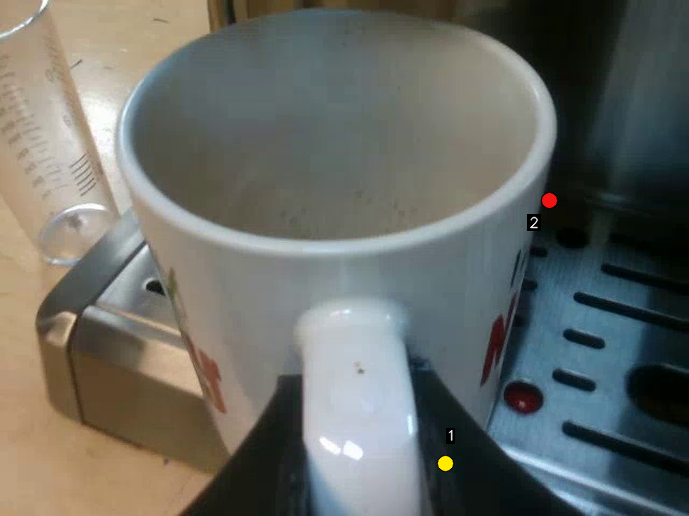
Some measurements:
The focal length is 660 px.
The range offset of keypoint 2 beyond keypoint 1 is 0.163 m.
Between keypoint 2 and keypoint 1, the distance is 0.180 m.
